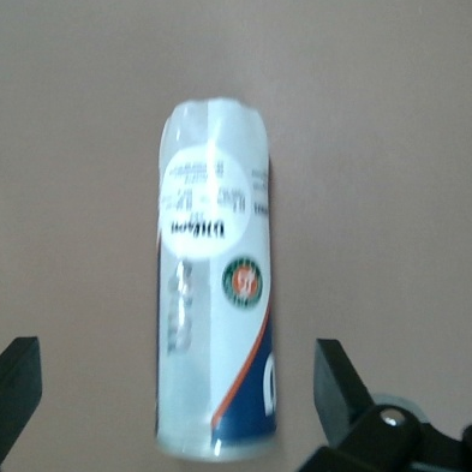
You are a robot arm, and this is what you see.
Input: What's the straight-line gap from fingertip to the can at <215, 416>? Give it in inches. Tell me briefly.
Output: The can at <215, 416> sits 4.6 inches from the gripper's fingertips.
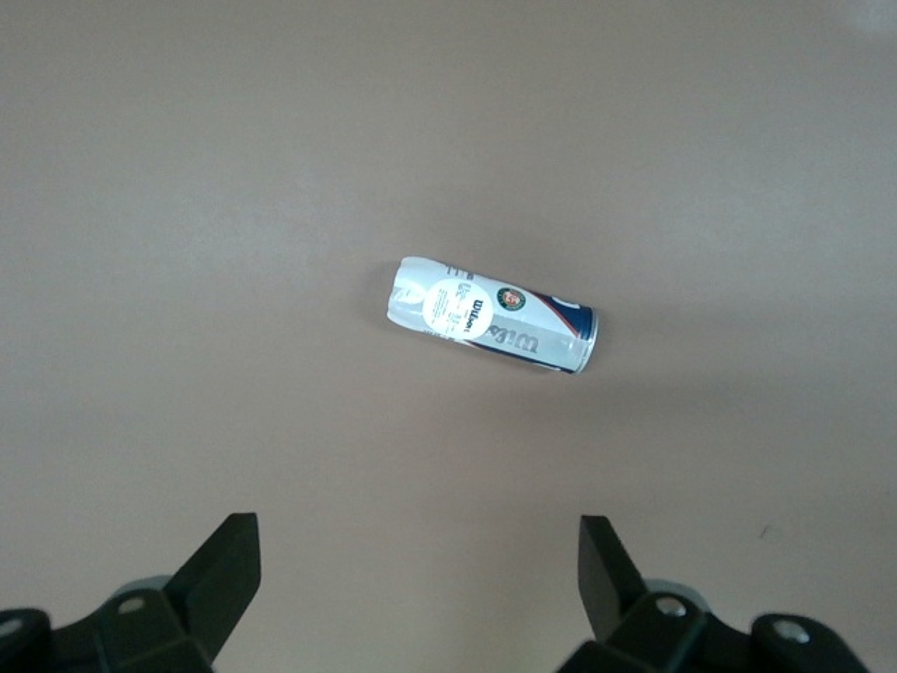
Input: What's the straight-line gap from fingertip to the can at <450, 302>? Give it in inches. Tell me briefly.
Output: The can at <450, 302> sits 15.5 inches from the gripper's fingertips.
